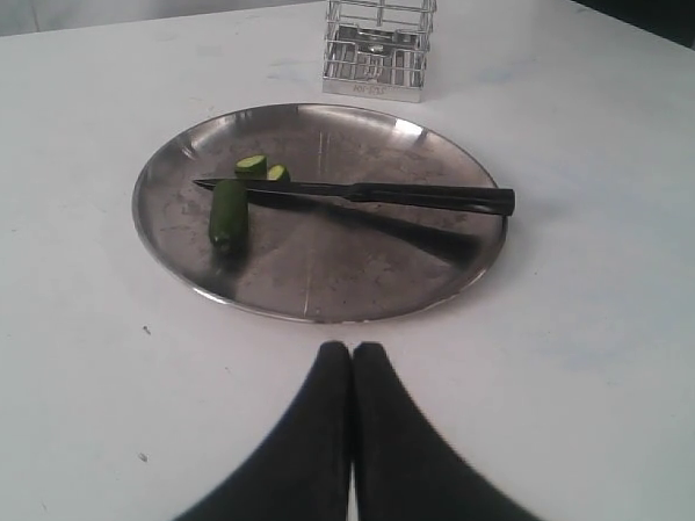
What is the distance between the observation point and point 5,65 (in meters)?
0.55

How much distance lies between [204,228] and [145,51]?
0.31m

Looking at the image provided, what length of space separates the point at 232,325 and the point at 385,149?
226 mm

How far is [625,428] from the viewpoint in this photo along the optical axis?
294 millimetres

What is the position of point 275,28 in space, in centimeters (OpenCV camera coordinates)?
(-8.7, -28.1, 68.1)

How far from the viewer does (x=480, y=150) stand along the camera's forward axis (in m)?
0.50

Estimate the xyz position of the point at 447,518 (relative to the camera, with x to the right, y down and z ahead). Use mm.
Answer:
(11, 27, 63)

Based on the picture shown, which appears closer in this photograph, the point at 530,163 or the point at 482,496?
the point at 482,496

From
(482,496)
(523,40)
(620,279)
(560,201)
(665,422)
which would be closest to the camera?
(482,496)

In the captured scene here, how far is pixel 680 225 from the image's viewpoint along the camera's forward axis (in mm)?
436

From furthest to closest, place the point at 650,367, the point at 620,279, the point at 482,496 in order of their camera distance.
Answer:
the point at 620,279 > the point at 650,367 > the point at 482,496

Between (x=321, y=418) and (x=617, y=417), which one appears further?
(x=617, y=417)

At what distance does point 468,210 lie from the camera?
0.40m

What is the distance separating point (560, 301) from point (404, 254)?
0.333ft

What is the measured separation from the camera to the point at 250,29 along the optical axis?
670 mm

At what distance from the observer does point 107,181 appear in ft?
1.36

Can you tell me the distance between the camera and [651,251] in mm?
409

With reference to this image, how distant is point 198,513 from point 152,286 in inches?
11.52

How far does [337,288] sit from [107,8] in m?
0.56

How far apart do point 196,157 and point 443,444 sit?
0.40 metres

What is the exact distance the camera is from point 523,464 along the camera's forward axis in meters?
0.27

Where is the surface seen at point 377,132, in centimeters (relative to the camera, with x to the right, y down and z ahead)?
(2.6, -11.1, 49.0)

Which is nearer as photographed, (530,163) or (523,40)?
(530,163)
